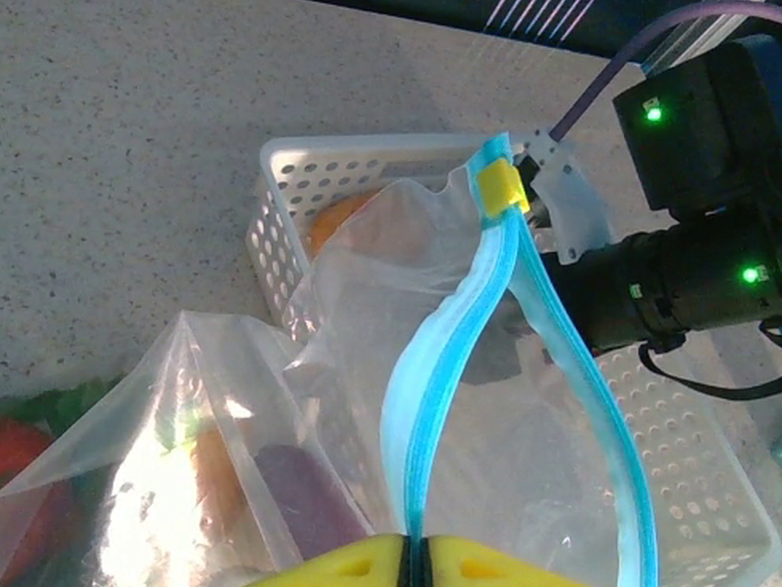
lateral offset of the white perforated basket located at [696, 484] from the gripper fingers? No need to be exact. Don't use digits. right: twenty centimetres
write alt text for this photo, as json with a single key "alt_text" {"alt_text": "a clear plastic bag with a blue zip edge held over a white perforated basket on a speckled counter, with black robot equipment at the right"}
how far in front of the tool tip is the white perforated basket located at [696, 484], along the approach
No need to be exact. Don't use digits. twenty-eight centimetres
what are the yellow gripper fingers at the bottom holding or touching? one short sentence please they're pinching the blue zip edge of a clear plastic bag.
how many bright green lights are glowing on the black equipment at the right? two green lights
